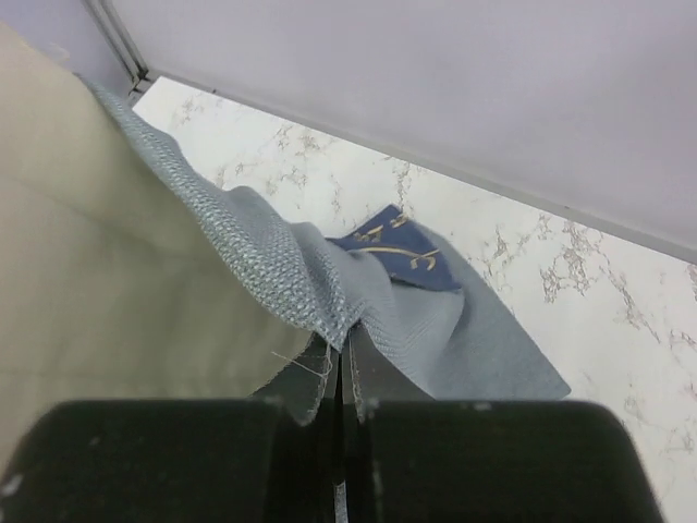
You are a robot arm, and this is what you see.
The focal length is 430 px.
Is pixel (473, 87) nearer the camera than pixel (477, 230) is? yes
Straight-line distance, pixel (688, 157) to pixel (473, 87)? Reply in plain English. Pixel (688, 157) and pixel (473, 87) sit about 25.8 cm from each other.
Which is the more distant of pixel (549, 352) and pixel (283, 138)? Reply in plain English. Comparing how far pixel (549, 352) and pixel (283, 138) are from the camera, the farther is pixel (283, 138).
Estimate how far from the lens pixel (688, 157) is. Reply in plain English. The estimated depth of pixel (688, 157) from the camera is 48.3 cm.
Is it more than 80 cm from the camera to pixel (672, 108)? no
